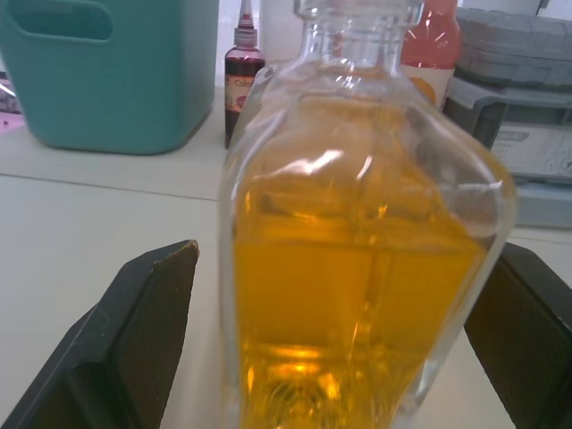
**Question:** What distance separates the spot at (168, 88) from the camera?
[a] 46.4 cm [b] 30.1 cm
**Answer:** b

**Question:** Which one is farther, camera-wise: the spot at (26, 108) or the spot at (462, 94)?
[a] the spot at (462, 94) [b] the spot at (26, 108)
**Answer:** b

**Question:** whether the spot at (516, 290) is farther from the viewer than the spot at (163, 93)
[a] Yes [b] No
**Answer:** b

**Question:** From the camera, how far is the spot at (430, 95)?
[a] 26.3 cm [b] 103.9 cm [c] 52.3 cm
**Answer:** a

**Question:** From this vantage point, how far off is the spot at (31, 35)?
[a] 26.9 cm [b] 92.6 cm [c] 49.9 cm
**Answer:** a

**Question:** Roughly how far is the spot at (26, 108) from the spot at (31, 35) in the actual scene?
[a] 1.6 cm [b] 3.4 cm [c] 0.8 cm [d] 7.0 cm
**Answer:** d

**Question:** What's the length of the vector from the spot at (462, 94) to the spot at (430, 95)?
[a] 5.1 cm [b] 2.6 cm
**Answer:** b

